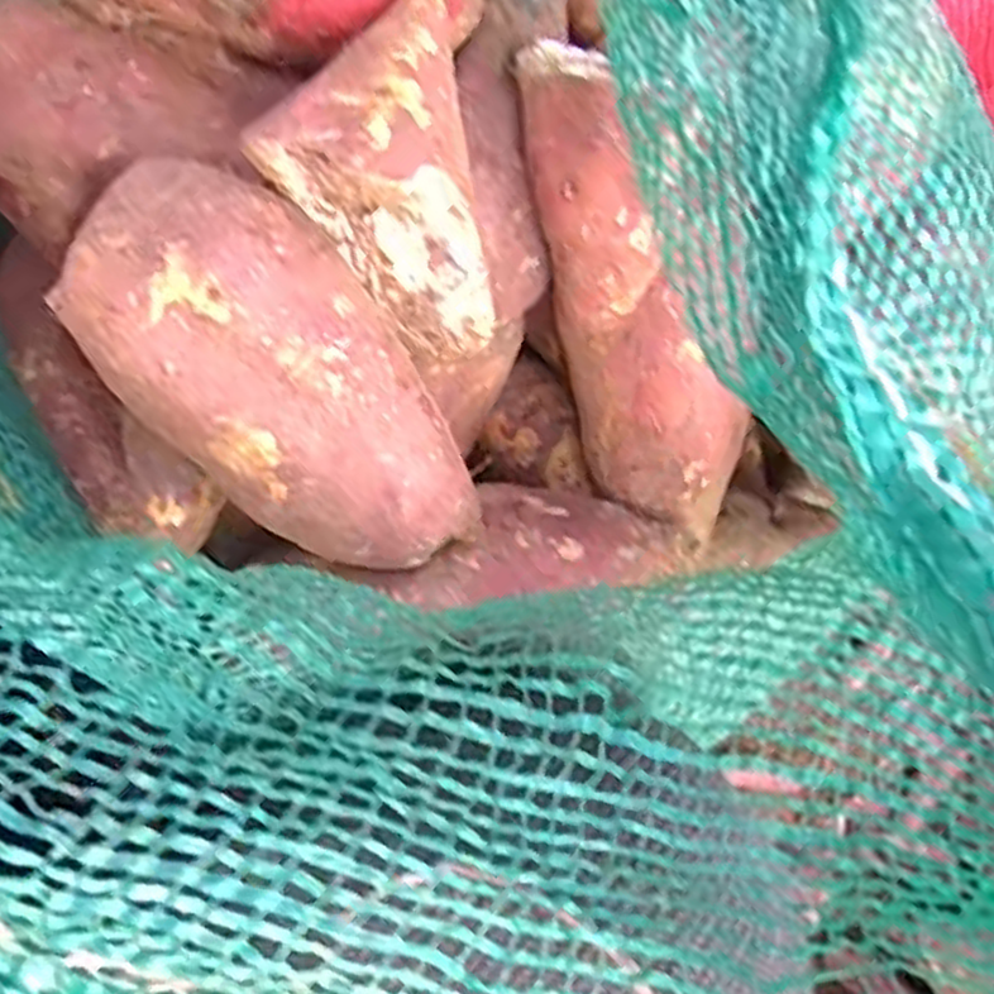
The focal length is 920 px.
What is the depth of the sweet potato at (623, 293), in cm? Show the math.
Edge pixels: (518, 53), (709, 535)
Actual size ≈ 14.3 cm
Size in pixels = sqrt((709 - 518)^2 + (535 - 53)^2) = 518 px
Depth = focal length * actual size / size in pixels = 920 * 14.3 / 518 = 25.4 cm
